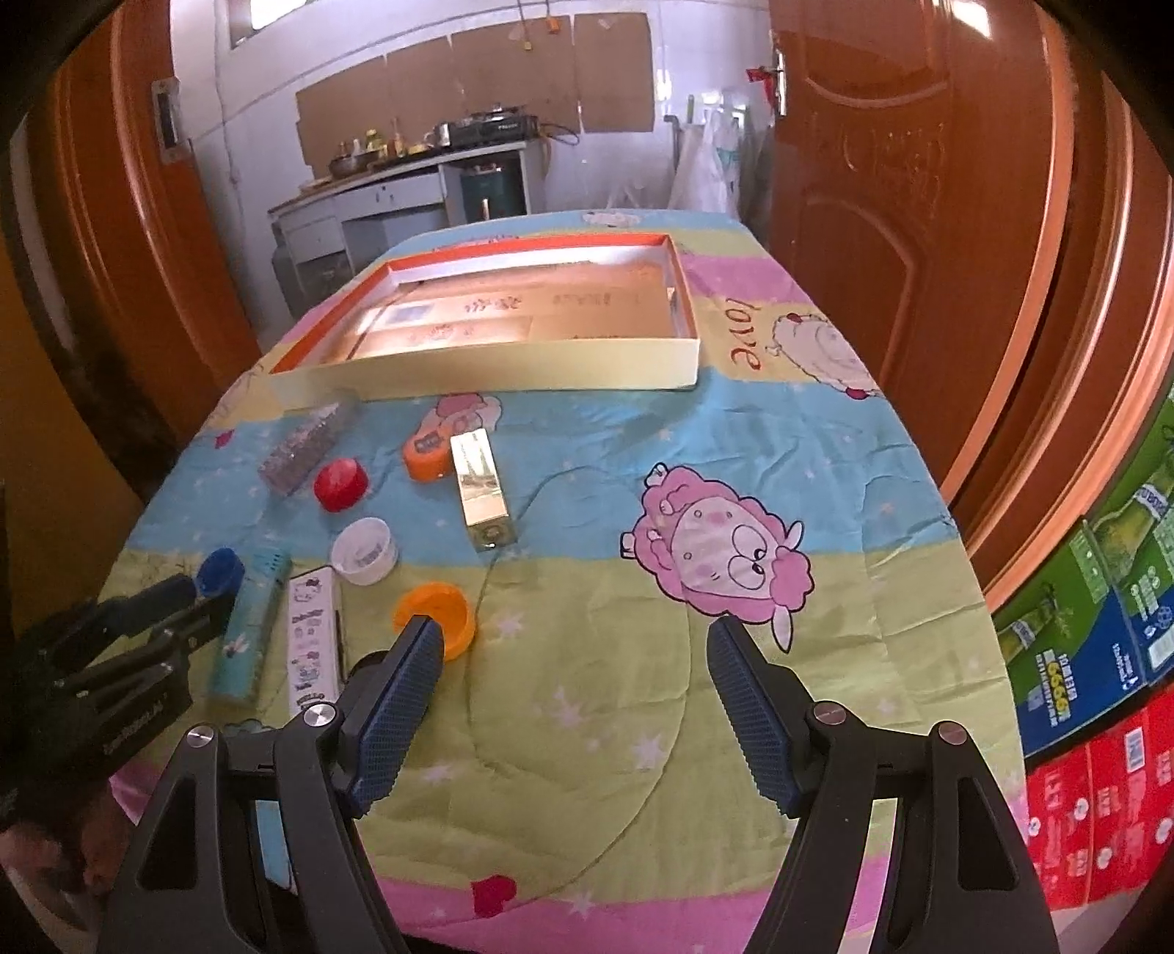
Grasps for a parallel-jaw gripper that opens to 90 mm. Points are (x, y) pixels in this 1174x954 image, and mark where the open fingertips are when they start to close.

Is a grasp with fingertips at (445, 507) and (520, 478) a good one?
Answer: Yes

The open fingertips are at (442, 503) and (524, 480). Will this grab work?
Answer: Yes

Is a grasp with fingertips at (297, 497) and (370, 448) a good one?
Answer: No

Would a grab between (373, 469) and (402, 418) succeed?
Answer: No

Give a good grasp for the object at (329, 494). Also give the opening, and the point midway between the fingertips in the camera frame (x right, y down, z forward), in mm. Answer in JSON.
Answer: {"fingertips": [[304, 512], [379, 461]], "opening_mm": 51, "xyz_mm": [-127, -8, 220]}

